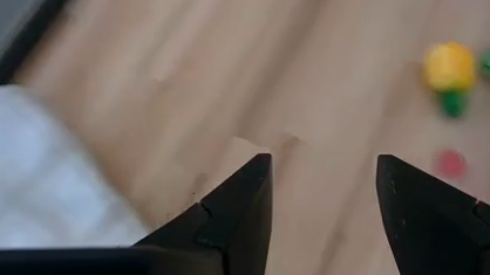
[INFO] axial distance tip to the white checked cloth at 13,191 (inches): 8
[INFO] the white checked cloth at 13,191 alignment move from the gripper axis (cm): left: 26 / down: 13
